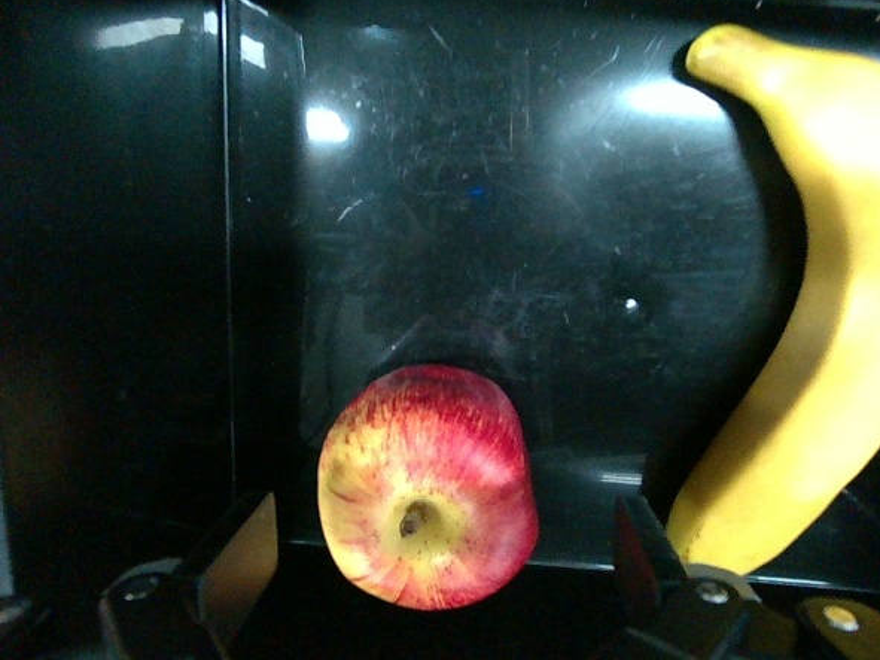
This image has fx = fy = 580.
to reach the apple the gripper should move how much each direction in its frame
Left: 4 mm, up: 14 mm, back: 3 mm
